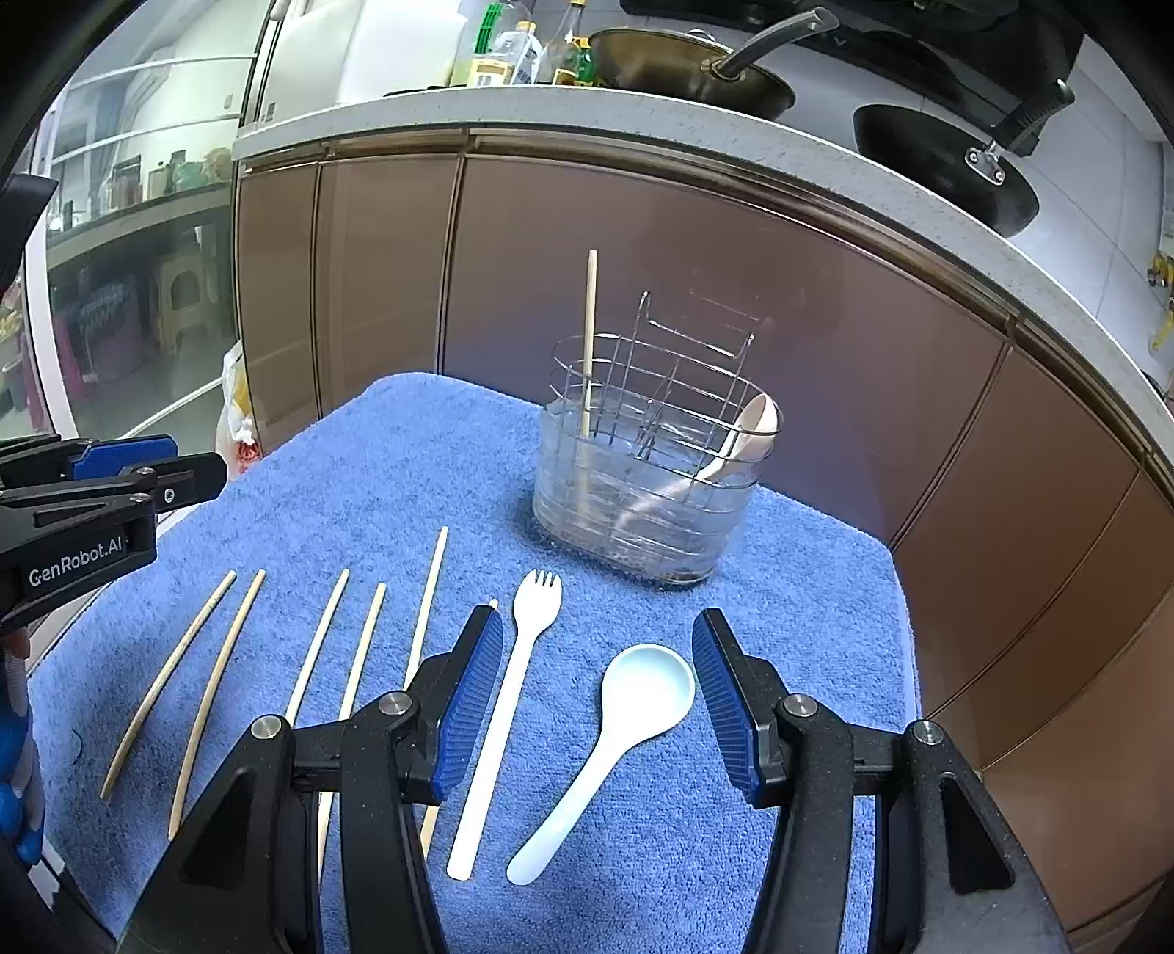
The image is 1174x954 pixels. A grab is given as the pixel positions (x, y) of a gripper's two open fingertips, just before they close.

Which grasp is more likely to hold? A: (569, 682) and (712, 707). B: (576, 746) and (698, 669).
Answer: A

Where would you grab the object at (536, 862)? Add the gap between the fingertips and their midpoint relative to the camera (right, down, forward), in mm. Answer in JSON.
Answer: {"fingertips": [[564, 751], [635, 781]], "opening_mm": 39, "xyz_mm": [1, 135, 200]}

